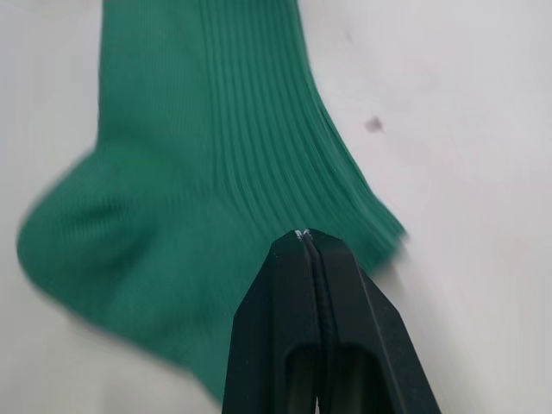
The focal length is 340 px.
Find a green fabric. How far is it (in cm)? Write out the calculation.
Location: (221, 155)
Endpoints: (123, 336), (302, 37)
Apparent span = sqrt((302 - 123)^2 + (336 - 37)^2) = 348 px
Actual span: about 12.7 cm
Distance from the camera = focal length * actual span / apparent span = 340 * 12.7 / 348 = 12.4 cm
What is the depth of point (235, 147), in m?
0.120
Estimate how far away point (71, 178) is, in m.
0.109
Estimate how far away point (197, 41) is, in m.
0.137
